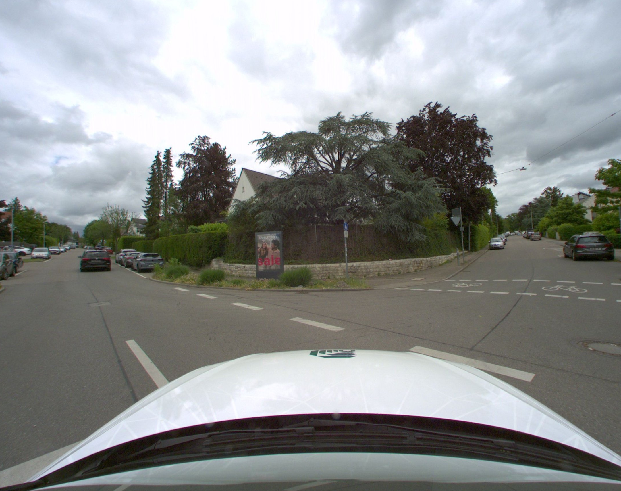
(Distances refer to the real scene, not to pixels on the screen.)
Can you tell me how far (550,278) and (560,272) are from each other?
2256mm

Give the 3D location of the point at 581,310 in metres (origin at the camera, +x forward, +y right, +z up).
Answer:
(5.63, 5.87, -1.39)

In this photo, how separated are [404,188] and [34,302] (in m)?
18.6

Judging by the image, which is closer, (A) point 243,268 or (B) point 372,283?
(B) point 372,283

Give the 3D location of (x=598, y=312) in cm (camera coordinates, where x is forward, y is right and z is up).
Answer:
(545, 606, -138)

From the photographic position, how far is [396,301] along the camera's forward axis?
25.7 ft

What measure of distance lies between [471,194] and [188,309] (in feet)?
104

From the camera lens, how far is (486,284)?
1022cm

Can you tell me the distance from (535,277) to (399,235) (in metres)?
8.26

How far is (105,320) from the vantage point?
274 inches

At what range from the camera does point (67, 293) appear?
11850 mm

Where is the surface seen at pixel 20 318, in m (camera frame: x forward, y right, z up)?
(7.62, -7.33, -1.84)

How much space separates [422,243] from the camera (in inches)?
773

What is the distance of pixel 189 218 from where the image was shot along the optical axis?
43.1m

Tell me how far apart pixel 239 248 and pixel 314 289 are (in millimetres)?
9843

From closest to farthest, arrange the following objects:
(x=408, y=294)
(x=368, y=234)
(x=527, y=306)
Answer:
(x=527, y=306)
(x=408, y=294)
(x=368, y=234)

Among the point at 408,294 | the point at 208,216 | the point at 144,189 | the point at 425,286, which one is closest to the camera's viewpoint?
the point at 408,294

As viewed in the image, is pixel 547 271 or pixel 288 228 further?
pixel 288 228

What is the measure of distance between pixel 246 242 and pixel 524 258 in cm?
2049

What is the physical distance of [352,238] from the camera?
1712 centimetres

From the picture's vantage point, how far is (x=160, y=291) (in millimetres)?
12159

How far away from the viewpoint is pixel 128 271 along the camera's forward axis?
73.8 feet

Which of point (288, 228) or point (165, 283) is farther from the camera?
point (288, 228)
